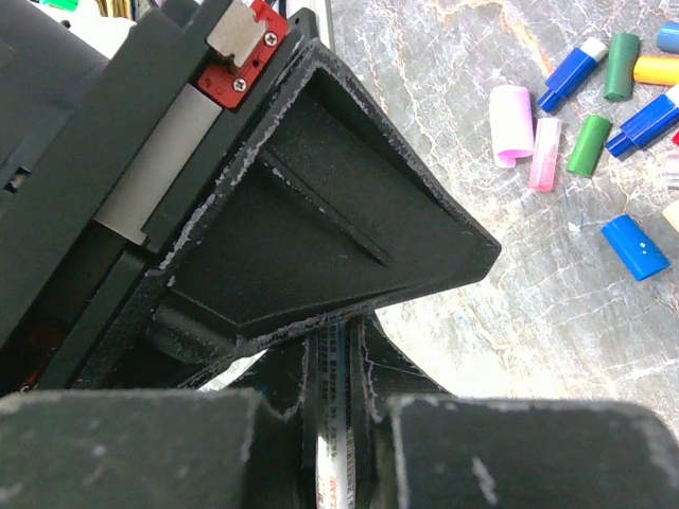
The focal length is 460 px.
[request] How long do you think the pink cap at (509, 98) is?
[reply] About 46 mm.
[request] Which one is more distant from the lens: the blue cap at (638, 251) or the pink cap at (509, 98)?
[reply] The pink cap.
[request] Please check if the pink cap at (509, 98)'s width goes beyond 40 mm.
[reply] No.
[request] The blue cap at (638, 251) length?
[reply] About 31 mm.
